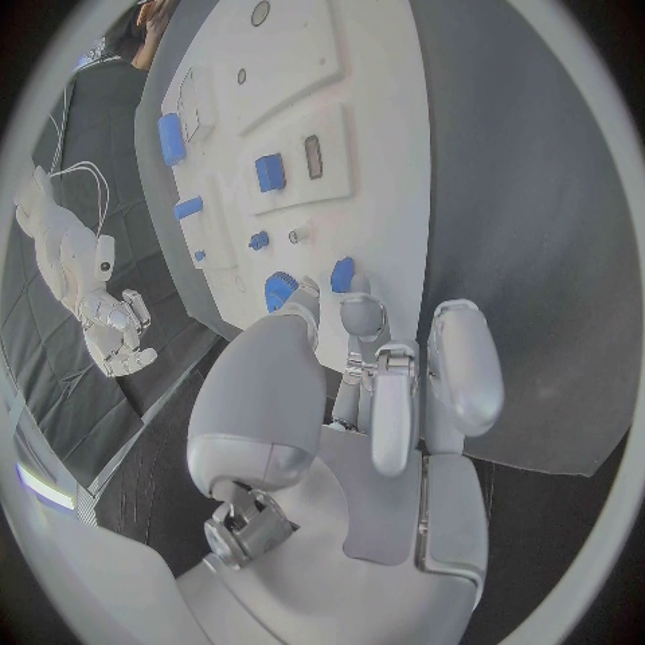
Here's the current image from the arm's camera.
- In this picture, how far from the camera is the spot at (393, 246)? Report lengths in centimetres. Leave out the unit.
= 12
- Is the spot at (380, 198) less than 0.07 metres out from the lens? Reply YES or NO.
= NO
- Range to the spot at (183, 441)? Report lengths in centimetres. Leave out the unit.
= 64
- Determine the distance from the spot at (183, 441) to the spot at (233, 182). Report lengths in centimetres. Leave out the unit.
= 94
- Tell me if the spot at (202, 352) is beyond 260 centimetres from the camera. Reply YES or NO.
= NO
